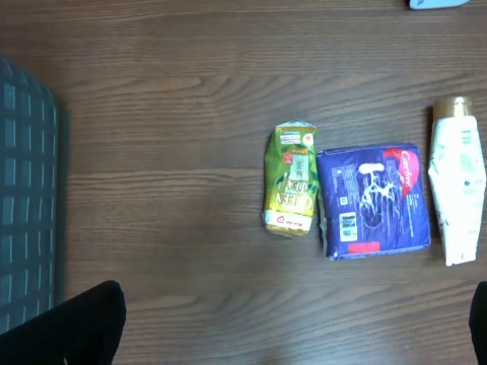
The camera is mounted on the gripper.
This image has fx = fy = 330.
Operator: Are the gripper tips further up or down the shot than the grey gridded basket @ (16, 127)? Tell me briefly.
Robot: The gripper tips are further down in the shot.
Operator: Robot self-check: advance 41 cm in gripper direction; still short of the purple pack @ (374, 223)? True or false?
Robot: false
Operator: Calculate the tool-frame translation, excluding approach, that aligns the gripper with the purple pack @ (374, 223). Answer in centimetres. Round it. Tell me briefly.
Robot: Shift 10 cm right and 13 cm down.
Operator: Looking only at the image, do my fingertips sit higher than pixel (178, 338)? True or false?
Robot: True.
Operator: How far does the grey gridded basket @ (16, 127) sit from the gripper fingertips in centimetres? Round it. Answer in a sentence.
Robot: Measured at the fingertips, my distance to the grey gridded basket @ (16, 127) is 37 cm.
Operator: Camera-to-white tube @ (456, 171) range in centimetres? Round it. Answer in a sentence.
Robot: The white tube @ (456, 171) has a depth from the camera of 41 cm.
